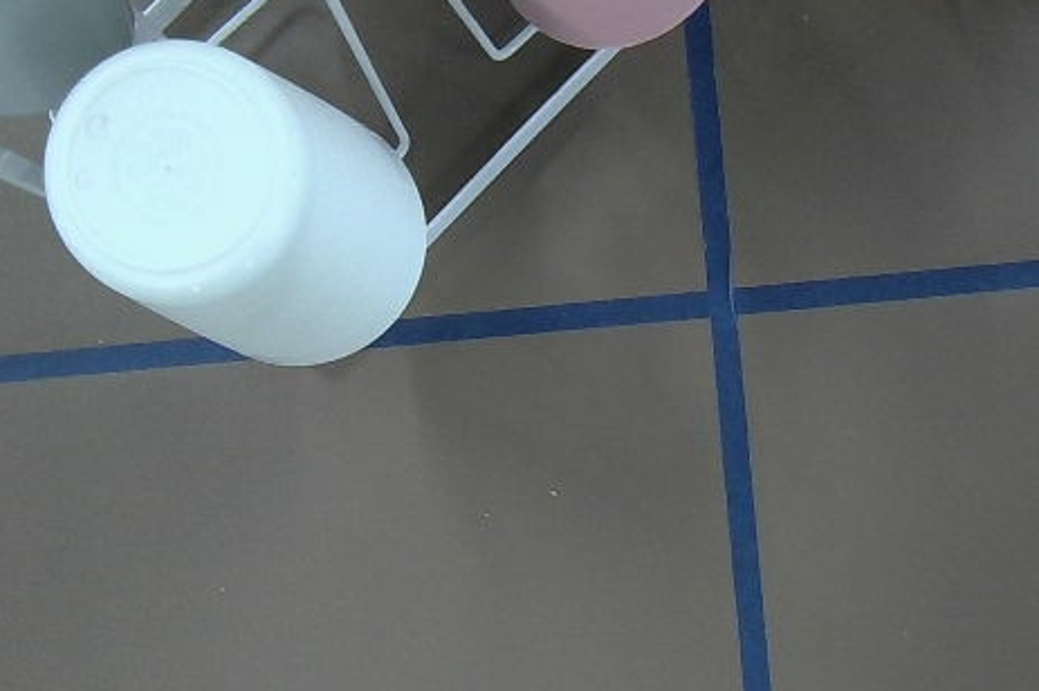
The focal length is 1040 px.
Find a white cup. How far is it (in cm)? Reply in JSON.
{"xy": [218, 194], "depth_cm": 22.4}
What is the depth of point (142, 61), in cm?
22.3
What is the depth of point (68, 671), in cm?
38.3
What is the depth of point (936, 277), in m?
0.373
